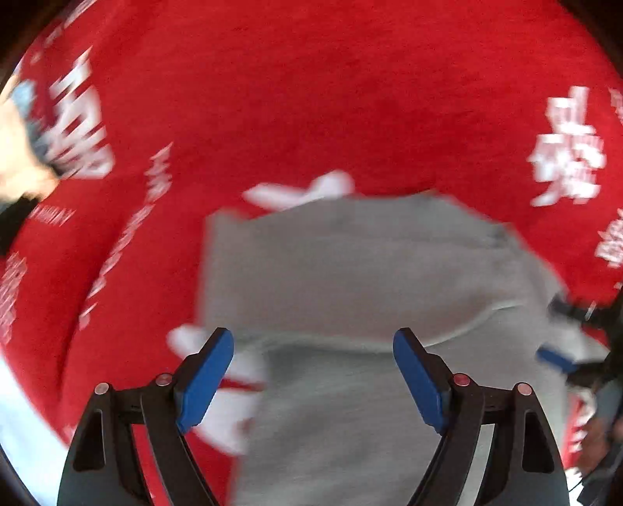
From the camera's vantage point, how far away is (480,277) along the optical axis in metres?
0.212

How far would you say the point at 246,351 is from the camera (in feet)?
0.559

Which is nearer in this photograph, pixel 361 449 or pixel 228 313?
pixel 361 449

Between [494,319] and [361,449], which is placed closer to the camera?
[361,449]

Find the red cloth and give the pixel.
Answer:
(311, 97)

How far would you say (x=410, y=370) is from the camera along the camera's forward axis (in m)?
0.089

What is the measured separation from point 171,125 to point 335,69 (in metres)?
0.229

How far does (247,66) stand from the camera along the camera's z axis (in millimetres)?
187

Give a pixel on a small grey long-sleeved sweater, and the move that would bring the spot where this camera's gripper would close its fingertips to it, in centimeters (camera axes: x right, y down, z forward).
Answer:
(351, 280), offset (3.3, -2.1, 7.3)

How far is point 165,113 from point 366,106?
0.268 meters

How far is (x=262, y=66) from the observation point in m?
0.186

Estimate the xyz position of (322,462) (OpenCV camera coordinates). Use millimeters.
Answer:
(6, 140, 127)

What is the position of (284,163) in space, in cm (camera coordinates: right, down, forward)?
(-3.2, -11.5, 25.7)

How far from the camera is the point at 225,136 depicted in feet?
0.810

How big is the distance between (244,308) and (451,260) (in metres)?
0.205

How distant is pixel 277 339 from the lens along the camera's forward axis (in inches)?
6.88

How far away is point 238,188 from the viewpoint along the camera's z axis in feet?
0.867

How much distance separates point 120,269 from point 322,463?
0.264 meters

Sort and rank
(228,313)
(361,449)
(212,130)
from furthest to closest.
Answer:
(212,130), (228,313), (361,449)
